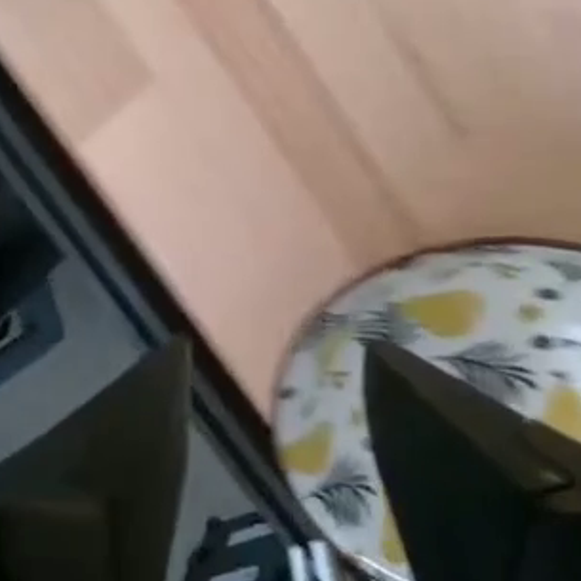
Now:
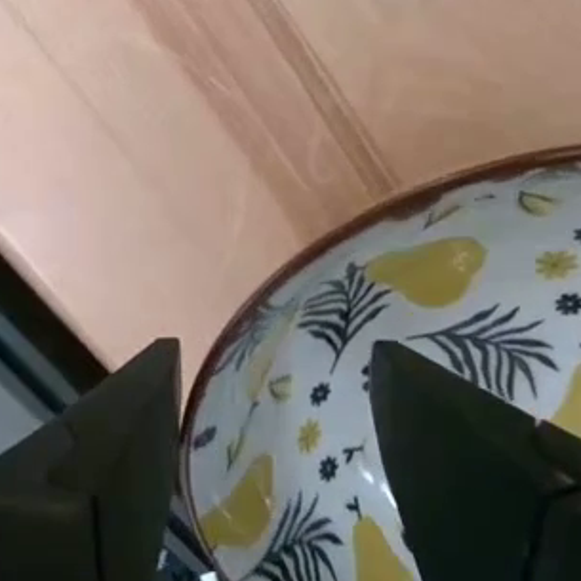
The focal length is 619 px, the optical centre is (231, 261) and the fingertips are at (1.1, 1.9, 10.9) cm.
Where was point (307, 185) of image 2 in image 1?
[355, 219]
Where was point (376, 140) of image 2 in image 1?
[404, 203]
